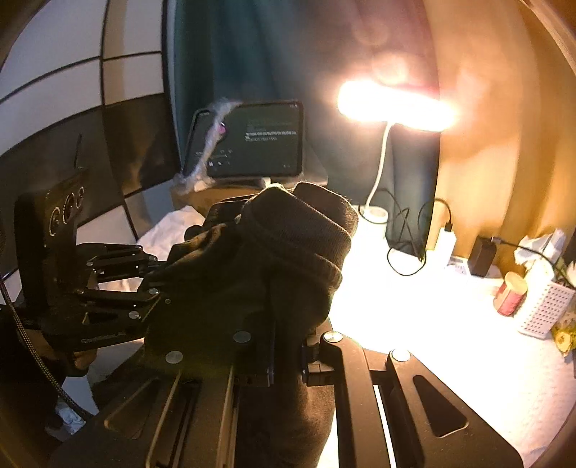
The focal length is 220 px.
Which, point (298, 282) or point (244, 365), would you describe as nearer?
point (244, 365)

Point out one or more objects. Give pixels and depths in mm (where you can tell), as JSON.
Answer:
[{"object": "lit desk lamp", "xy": [392, 104], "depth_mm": 204}, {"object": "ribbed hem", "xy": [299, 238], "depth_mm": 91}, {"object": "white basket", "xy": [544, 310]}, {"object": "white-covered table", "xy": [450, 324], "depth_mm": 255}, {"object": "red can", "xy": [509, 293]}, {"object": "charger", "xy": [481, 256]}]

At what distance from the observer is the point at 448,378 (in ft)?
0.601

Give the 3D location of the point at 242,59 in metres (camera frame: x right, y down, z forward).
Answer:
(-0.104, -0.428, 0.407)

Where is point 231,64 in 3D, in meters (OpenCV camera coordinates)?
(-0.137, -0.433, 0.430)

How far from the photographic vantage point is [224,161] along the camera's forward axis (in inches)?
15.54

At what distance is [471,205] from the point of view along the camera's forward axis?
0.286m

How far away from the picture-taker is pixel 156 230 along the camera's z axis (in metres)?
0.384

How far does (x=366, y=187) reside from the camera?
41.2 centimetres

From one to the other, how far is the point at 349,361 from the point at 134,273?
18.9cm

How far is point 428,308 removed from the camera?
11.45 inches

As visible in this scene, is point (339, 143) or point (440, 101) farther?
point (339, 143)

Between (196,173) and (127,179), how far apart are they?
209 millimetres

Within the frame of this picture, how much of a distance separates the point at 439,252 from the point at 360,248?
158 mm

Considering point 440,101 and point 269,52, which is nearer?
point 440,101

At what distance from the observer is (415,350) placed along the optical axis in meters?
0.234

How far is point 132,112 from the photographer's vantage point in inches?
14.69
